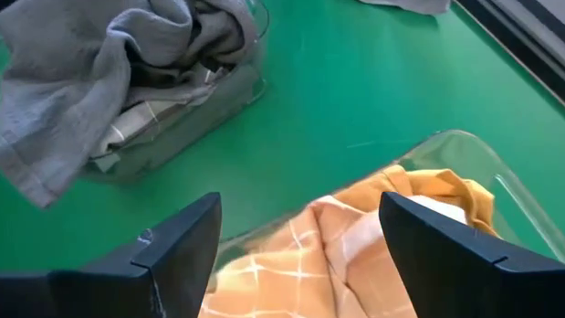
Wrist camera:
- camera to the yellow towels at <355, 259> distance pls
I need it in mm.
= 200
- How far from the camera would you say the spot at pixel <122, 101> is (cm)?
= 24.9
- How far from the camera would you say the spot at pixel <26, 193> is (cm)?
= 22.7
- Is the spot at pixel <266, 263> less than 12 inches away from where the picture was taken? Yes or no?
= Yes.
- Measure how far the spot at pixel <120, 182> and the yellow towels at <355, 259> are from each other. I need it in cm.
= 28.1
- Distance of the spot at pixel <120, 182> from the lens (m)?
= 0.343
